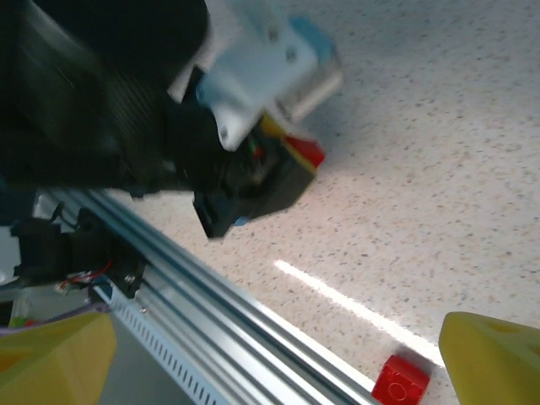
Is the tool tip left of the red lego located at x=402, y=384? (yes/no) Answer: Yes.
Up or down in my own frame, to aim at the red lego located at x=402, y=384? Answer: Down.
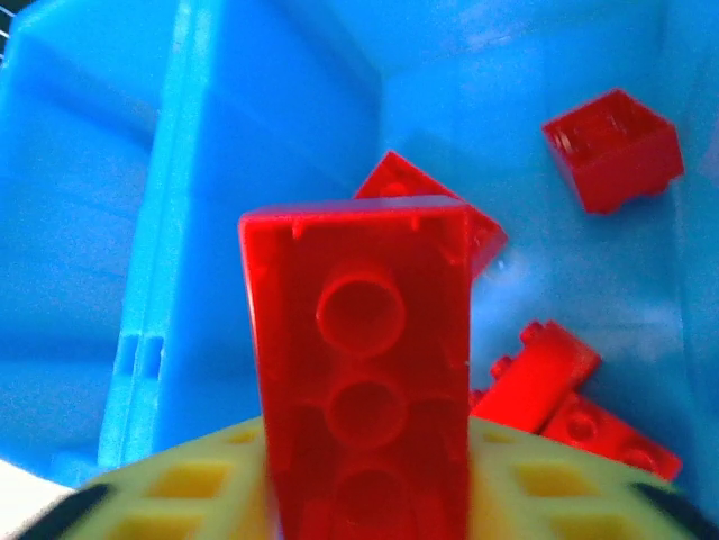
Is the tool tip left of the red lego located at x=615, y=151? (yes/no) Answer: Yes.
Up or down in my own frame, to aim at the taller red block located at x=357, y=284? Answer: Up.
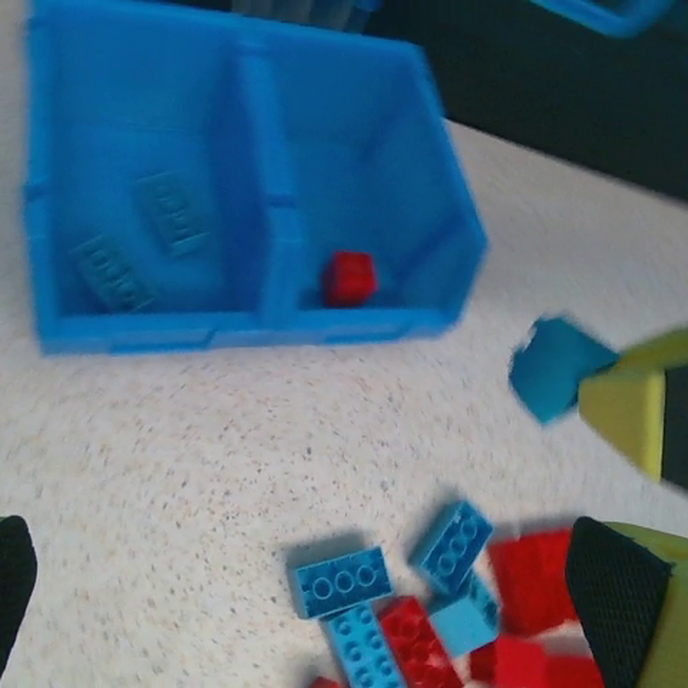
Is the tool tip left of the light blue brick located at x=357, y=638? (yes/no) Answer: Yes.
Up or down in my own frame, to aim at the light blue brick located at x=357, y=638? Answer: Down.
